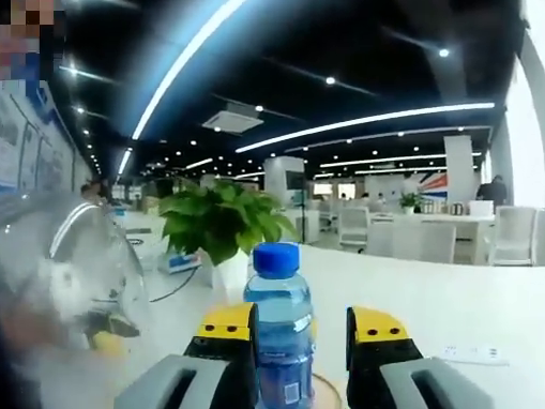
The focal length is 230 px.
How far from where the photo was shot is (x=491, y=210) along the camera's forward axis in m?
1.970

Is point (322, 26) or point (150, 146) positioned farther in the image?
point (150, 146)

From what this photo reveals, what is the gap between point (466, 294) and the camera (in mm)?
411

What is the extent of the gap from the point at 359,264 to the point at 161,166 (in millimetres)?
5198

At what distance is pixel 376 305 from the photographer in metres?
0.482

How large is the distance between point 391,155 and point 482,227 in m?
3.341

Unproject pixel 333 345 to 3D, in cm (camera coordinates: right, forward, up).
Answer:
(10.2, 34.5, -25.8)

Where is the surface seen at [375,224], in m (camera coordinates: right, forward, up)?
(0.505, 1.037, -0.102)

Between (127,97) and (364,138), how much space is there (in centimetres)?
474.2

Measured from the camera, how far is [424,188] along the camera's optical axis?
412.2 cm

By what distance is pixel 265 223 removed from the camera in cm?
57.3

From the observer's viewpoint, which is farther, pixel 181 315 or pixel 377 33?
pixel 377 33

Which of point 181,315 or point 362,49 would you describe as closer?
point 181,315

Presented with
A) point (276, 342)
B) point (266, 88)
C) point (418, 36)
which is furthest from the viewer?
point (266, 88)

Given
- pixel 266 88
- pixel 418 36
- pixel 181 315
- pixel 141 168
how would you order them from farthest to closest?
pixel 141 168, pixel 266 88, pixel 418 36, pixel 181 315

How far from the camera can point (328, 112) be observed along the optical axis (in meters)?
3.702

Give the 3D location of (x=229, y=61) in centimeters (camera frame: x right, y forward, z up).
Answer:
(-62.0, 251.2, 185.0)

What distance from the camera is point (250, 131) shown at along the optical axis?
4598 mm

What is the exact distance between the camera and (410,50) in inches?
74.17

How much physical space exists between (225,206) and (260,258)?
0.365 m

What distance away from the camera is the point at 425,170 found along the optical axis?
4.163 metres

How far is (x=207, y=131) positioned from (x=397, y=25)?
3964 mm

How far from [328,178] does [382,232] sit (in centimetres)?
393.4
